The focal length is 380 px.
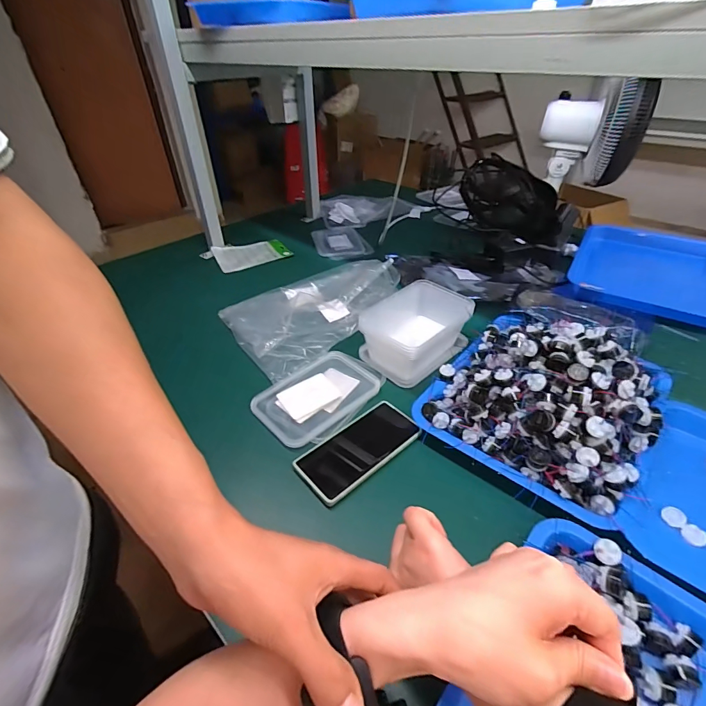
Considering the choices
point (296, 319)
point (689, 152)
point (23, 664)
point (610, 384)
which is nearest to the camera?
point (23, 664)

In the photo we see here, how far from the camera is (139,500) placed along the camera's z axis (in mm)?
220

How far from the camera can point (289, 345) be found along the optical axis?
0.628 meters

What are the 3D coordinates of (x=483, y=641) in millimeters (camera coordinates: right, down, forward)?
(62, 138, 183)

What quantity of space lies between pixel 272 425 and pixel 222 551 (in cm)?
30.7

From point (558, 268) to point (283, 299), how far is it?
0.623m

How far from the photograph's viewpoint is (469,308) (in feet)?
1.928

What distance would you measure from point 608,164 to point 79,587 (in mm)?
1290

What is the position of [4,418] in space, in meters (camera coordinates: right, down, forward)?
(-0.237, 0.044, 0.260)

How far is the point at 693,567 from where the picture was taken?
1.208 ft

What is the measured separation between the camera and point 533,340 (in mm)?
479

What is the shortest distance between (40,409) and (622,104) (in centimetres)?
121.0

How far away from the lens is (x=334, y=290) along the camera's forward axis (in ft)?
2.559

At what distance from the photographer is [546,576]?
0.191m

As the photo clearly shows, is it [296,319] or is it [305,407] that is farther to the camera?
[296,319]

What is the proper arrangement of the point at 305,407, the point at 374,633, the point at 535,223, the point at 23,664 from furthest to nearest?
the point at 535,223 → the point at 305,407 → the point at 23,664 → the point at 374,633

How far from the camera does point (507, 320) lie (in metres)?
0.641

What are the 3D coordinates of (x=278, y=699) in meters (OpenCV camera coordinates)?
(-0.039, 0.183, 0.202)

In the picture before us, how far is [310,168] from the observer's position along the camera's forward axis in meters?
1.023

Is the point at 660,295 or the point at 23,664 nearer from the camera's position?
the point at 23,664

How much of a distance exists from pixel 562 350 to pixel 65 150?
2.428 meters

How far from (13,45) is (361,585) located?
253.5 cm

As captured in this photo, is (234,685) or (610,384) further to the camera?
(610,384)
